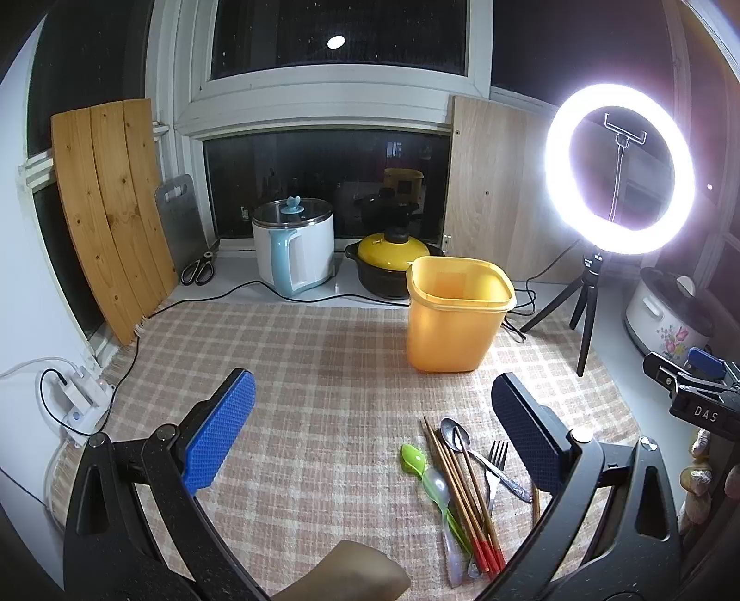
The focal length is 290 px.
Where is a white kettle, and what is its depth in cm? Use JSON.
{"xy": [294, 230], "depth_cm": 48.5}
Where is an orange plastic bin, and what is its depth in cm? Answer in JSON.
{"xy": [440, 332], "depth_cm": 35.6}
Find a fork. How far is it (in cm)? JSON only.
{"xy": [497, 456], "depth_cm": 29.1}
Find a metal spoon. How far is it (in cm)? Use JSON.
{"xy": [448, 424], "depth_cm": 32.3}
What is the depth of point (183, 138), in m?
0.501
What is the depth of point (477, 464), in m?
0.286
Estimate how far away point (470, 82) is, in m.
0.459
